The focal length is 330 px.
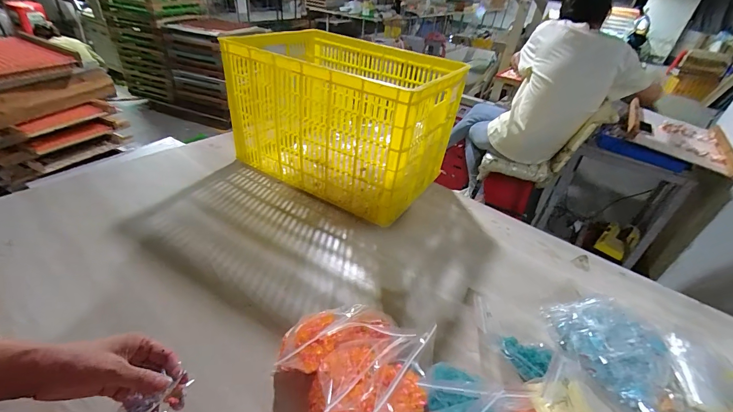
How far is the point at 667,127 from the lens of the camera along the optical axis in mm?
1508

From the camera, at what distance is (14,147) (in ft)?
4.09

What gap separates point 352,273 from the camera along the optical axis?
790 mm

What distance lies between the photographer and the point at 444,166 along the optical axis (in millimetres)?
2019

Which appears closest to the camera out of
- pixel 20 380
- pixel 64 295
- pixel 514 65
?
pixel 20 380

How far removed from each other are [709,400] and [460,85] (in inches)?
34.76

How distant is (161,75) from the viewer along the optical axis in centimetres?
210.8

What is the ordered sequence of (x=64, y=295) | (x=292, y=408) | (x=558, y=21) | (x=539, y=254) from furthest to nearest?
(x=558, y=21)
(x=539, y=254)
(x=64, y=295)
(x=292, y=408)

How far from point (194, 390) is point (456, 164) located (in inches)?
68.62

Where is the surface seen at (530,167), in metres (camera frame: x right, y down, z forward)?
(0.705, -0.167, 1.398)

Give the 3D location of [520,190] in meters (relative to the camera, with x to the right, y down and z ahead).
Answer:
(0.757, -0.075, 1.602)

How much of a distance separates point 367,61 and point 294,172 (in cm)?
48.8

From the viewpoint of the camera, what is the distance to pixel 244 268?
0.74m

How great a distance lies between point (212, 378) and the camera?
0.56 metres

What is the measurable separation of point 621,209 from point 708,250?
637 mm

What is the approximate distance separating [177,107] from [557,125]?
89.27 inches

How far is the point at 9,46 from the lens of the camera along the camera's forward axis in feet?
4.20

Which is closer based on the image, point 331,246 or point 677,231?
point 331,246

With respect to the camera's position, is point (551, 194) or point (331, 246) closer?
point (331, 246)

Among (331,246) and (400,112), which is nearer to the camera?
(400,112)

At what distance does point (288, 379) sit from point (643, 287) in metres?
0.91

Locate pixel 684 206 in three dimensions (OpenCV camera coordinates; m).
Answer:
(1.336, 0.004, 1.374)

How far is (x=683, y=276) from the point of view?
4.498ft
